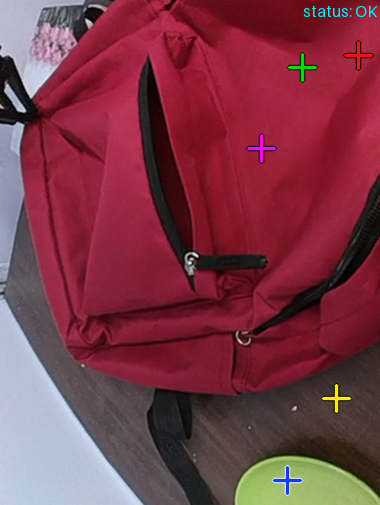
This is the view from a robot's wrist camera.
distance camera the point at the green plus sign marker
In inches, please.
10.0

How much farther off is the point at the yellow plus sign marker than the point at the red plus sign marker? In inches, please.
2.3

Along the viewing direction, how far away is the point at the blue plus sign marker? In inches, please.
11.7

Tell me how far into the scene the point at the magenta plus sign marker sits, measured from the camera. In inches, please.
11.2

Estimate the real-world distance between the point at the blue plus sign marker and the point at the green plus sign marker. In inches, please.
13.0

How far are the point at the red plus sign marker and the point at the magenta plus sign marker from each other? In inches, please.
3.9

